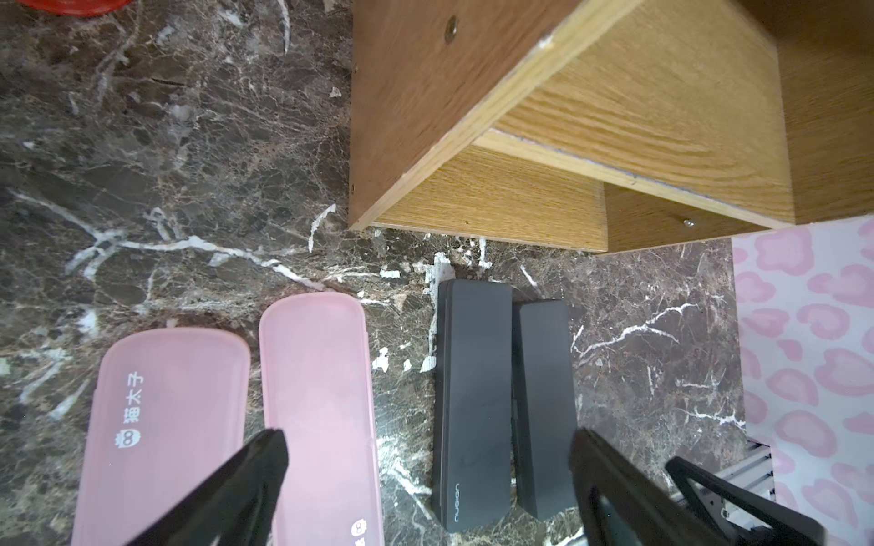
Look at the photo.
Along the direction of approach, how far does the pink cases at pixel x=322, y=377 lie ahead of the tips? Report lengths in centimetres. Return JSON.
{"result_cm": 10.1}
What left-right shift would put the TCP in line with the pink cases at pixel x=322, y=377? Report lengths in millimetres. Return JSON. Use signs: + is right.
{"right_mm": -75}
